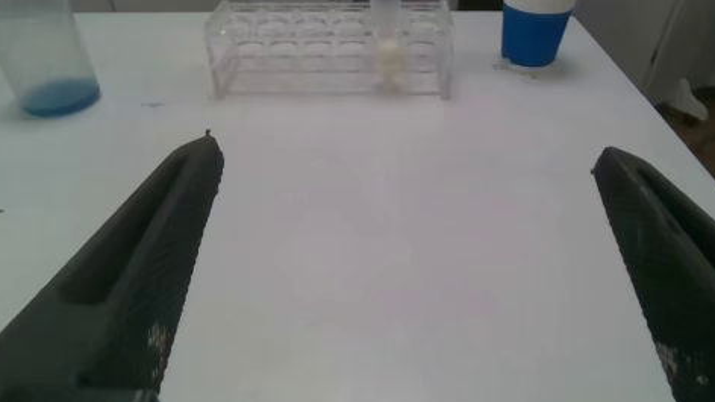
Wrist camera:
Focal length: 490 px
### Is the spot at [87, 76] set back farther from the camera than the spot at [88, 17]? Return a boolean.
False

### The spot at [537, 264] to the spot at [430, 122], how far?
~7.2 in.

### Tell me how far into the scene the spot at [241, 172] sits, measured from the camera.
~16.0 in.

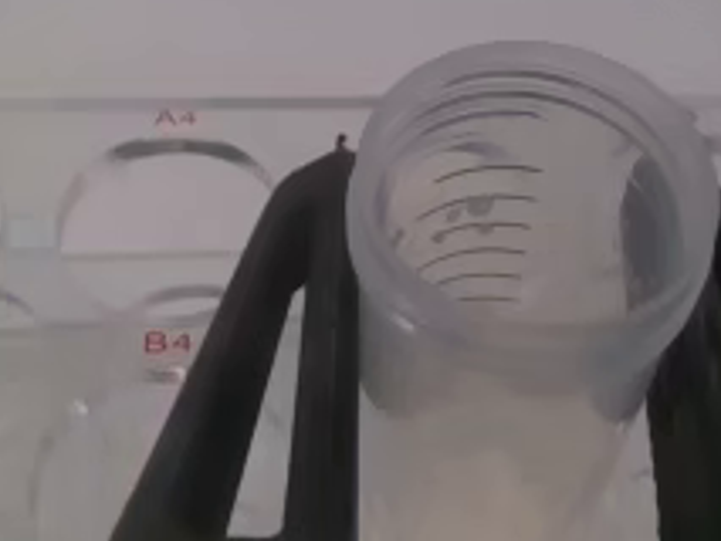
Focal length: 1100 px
### Is the spot at [126, 130] set back farther from the camera than the spot at [309, 1]? Return a boolean.
False

### The spot at [309, 1] to the spot at [106, 76], how far?
~2.0 in.

### Tell me how far into the scene the spot at [566, 11] sits, measured from the camera.
~10.5 in.

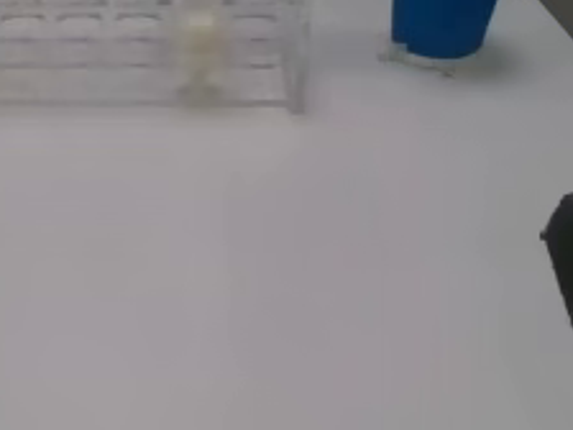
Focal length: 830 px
### Is the spot at [37, 293] set back farther from the camera than the spot at [402, 185]? Return a boolean.
False

### The spot at [246, 321] to the spot at [333, 372], how far?
~1.7 in.

### Tell me how far into the scene the spot at [354, 369] sits, measured from the camera.
~13.3 in.

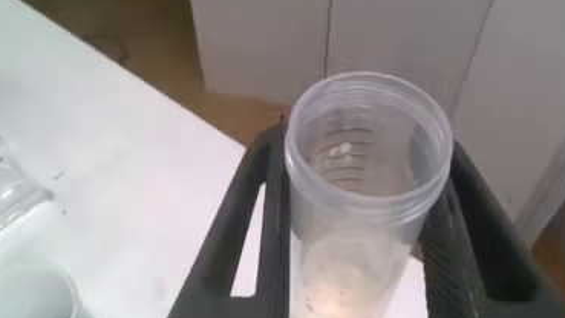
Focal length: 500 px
### Is the spot at [8, 115] set back farther from the camera than the spot at [45, 0]? Return a boolean.
False

### The spot at [538, 60] to the spot at [299, 74], how far?
~30.6 in.

### Tell me how far into the scene the spot at [535, 80] sits, measured from the camera.
~33.6 in.

